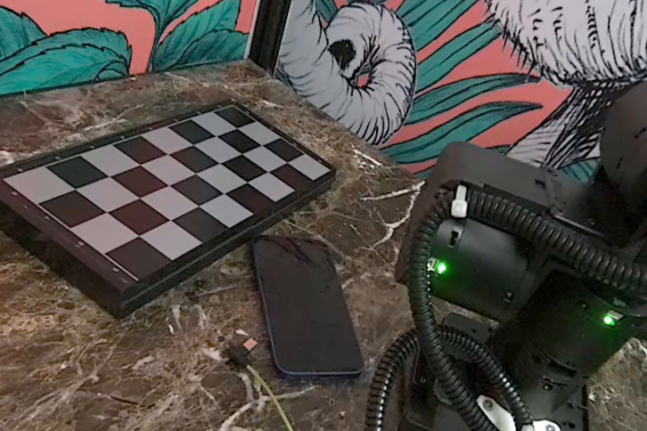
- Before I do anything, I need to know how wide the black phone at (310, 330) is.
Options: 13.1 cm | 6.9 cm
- 6.9 cm
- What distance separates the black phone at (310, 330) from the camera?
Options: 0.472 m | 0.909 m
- 0.472 m
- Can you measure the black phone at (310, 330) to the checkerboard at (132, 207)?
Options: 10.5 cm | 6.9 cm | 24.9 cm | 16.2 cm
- 16.2 cm
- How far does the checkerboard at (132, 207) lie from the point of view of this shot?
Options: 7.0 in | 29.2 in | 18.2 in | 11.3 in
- 18.2 in
